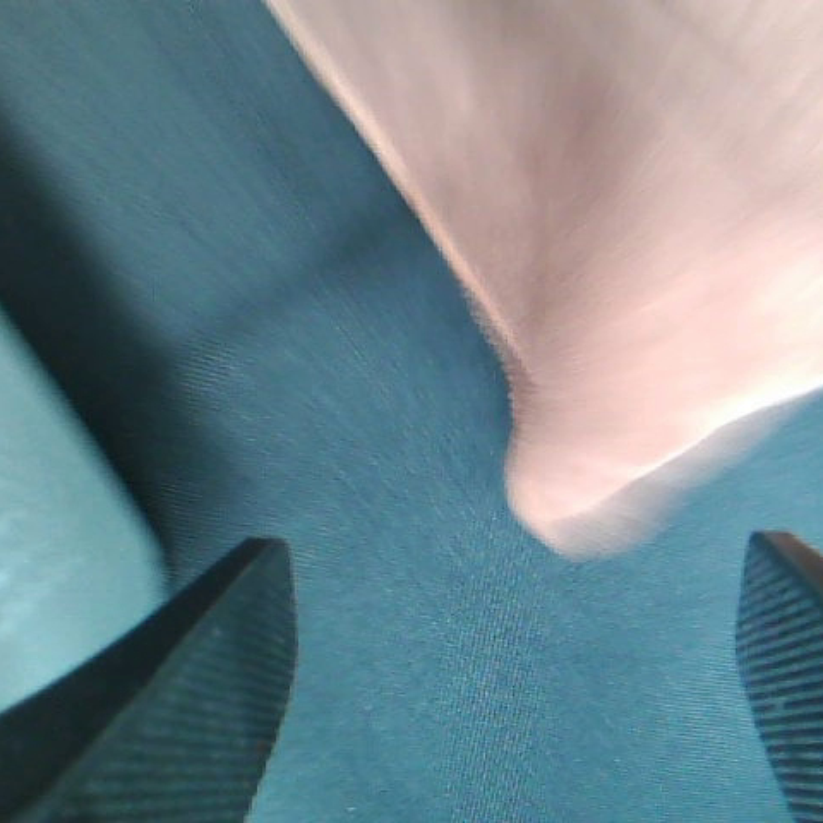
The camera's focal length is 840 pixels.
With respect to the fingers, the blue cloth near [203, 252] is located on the left.
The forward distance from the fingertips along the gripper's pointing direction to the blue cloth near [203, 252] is 17.7 cm.
